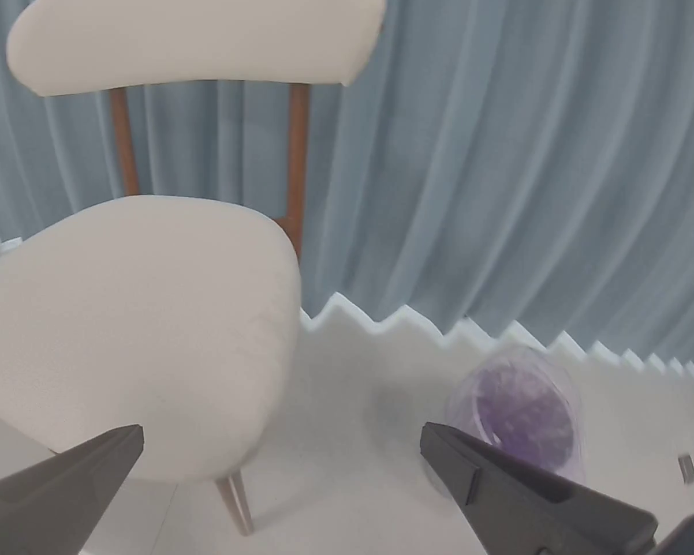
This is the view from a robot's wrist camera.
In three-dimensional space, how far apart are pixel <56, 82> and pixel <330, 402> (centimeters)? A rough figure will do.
84 centimeters
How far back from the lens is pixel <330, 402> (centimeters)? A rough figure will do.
67 centimeters
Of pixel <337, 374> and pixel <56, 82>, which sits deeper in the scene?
pixel <337, 374>
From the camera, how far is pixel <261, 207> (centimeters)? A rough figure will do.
64 centimeters
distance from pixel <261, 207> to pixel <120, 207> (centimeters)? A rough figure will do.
32 centimeters
